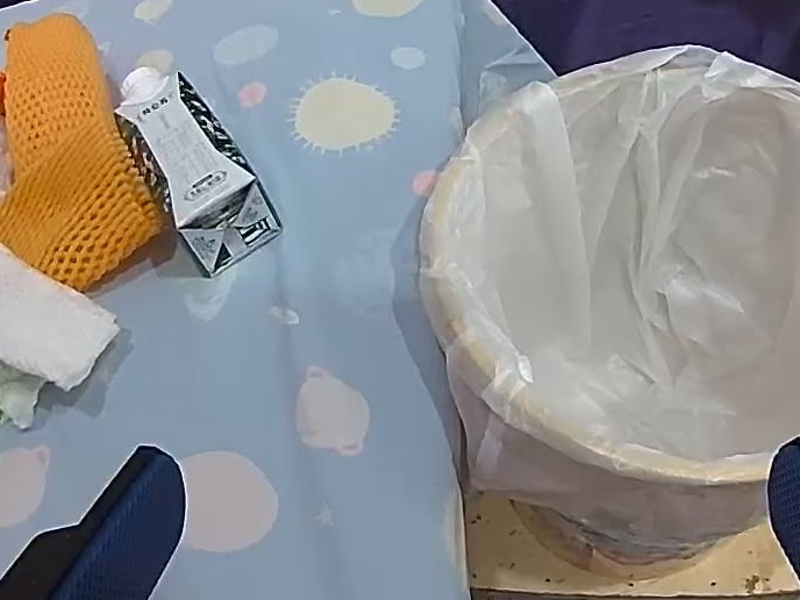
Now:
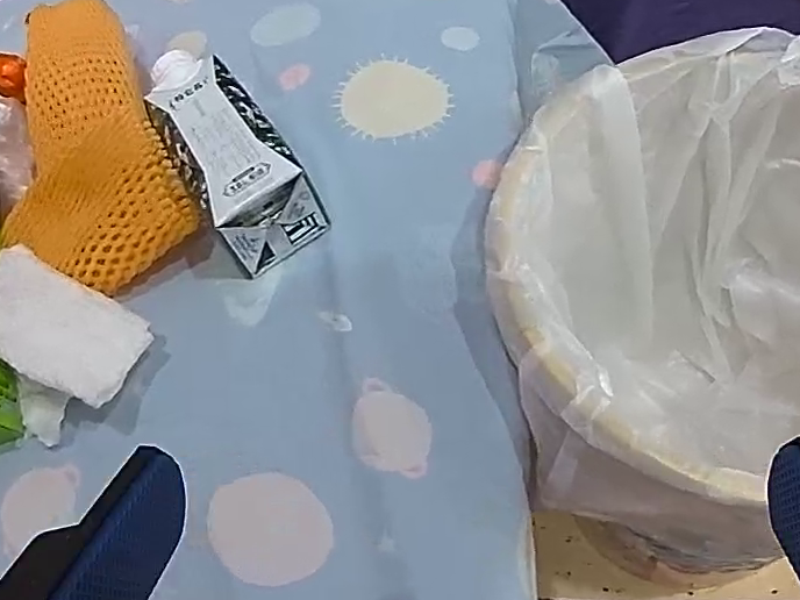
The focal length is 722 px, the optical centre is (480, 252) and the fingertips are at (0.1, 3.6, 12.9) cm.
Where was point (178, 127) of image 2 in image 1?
[145, 138]
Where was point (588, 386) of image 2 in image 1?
[506, 370]
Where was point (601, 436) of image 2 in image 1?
[519, 416]
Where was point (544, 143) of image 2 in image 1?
[477, 154]
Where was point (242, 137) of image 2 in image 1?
[202, 148]
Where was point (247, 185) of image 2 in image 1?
[205, 191]
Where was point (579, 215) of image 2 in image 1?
[513, 222]
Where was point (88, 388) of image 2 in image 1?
[60, 374]
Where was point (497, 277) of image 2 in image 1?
[427, 275]
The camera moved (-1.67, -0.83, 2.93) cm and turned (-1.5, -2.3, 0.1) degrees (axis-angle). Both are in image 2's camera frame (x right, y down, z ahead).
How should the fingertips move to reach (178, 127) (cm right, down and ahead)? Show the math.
Same point in image 1: (145, 138)
Lens distortion: too large to triangulate
Depth by eye: about 32.9 cm
Right of the camera: about -14.8 cm
Down from the camera: about -6.2 cm
Offset = (right, down, depth) - fingertips = (-14.8, -6.2, 32.9) - (0.1, 3.6, 12.9) = (-14.9, -9.8, 20.0) cm
If I closed now, would that point be between the fingertips? no
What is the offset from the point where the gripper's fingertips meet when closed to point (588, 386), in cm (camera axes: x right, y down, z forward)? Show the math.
Same point in image 1: (506, 370)
Lens distortion: small
With the camera's turn undone = (506, 370) rotated by (1.5, 2.3, -0.1) degrees = (535, 351)
Parallax in x = 535 - 588 = -53 px
Pixels from centre = 535 - 480 = 55 px
Depth = (focal length * move right - pixels from centre * move ahead) / parallax = (722 * (-1.67) - 55 * 2.93) / (-53) = (-1205.74 - 161.15) / (-53) = -1366.89 / (-53) = 25.8 cm
Right of the camera = (x - centre x) * depth / focal length = (588 - 480) * 25.8 / 722 = 3.9 cm
Down from the camera = (y - centre y) * depth / focal length = (386 - 252) * 25.8 / 722 = 4.8 cm
Offset = (right, down, depth) - fingertips = (3.9, 4.8, 25.8) - (0.1, 3.6, 12.9) = (3.8, 1.2, 12.9) cm
If I closed now, would that point be between the fingertips? no
